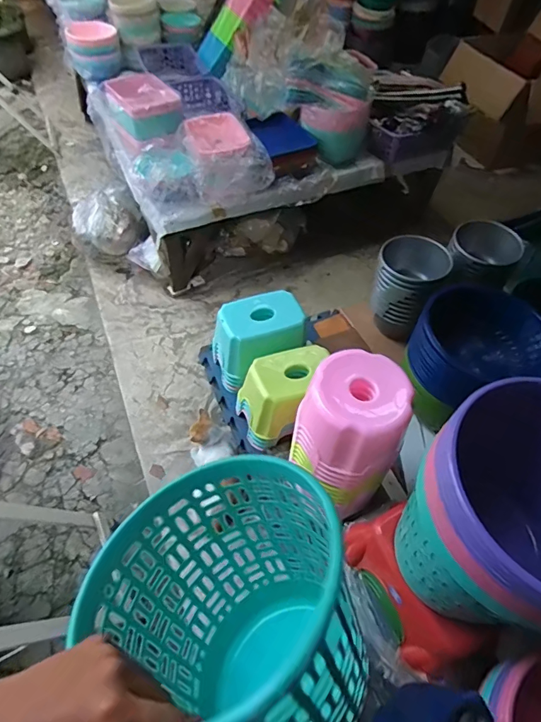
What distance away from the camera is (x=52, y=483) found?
1538 millimetres

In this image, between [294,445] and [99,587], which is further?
[294,445]

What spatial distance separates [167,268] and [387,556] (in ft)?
4.992

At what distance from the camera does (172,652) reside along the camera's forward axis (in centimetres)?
49.0

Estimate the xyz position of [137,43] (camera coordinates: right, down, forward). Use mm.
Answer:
(-661, -1582, 2190)

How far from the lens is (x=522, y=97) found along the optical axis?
2236mm

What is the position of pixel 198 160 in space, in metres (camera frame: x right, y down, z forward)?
(-0.260, -0.722, 1.584)

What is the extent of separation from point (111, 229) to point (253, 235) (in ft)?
2.076

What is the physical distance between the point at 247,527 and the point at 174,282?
1.627 metres

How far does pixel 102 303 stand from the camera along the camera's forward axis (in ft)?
6.573

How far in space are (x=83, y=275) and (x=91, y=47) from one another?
3.609 ft

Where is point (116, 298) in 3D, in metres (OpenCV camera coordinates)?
(-0.712, -0.290, 2.029)

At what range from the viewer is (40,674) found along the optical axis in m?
0.323

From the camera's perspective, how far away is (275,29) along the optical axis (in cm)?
198.9

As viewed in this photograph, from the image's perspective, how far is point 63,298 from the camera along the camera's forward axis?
202.6 cm

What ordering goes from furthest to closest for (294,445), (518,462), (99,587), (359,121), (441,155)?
1. (441,155)
2. (359,121)
3. (294,445)
4. (518,462)
5. (99,587)

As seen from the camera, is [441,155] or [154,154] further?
[441,155]

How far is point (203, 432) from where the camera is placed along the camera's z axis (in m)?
1.550

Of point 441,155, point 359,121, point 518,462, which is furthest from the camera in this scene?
point 441,155

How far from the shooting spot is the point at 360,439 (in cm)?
73.4

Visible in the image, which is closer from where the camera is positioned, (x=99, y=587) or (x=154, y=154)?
(x=99, y=587)

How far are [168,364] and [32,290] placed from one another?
762mm

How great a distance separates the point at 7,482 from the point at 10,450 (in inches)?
5.42
